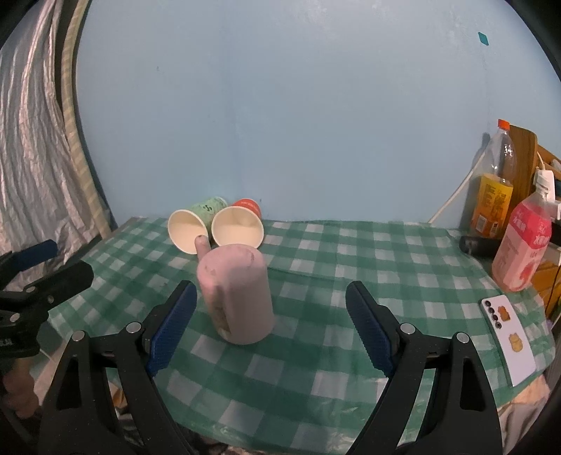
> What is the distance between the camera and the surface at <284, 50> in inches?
approximately 12 in
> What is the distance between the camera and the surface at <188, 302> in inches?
approximately 4 in
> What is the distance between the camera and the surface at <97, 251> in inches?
approximately 16 in
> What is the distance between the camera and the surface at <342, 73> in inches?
approximately 12 in
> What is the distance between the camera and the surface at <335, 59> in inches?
approximately 11 in
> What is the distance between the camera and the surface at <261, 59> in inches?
approximately 12 in
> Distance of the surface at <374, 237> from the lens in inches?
approximately 15 in
